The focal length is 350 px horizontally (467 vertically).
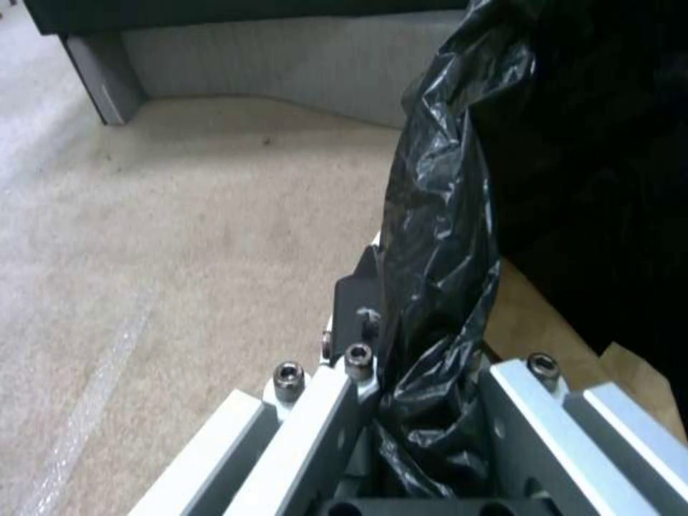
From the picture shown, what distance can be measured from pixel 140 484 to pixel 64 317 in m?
0.28

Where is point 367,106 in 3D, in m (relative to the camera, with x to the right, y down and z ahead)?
(0.059, -0.250, 0.728)

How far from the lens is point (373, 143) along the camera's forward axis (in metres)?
0.72

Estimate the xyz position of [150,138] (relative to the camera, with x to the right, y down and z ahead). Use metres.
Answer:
(-0.441, -0.224, 0.817)

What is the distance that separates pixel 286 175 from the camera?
0.69 m

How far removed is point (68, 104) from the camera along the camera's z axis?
0.97 meters

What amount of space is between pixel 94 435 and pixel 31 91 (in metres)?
1.04

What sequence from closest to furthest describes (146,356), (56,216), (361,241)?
(146,356) < (361,241) < (56,216)

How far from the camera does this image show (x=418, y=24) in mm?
597

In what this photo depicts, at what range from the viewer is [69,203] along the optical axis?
70.5 centimetres

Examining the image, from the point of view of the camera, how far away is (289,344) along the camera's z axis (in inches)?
18.42

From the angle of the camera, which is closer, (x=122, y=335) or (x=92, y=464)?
(x=92, y=464)

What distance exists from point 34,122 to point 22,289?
0.55 metres

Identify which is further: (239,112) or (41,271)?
(239,112)

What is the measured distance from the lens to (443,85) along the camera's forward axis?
124 mm

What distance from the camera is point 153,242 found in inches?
24.23

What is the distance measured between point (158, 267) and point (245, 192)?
0.609 ft

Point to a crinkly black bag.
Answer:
[437, 300]
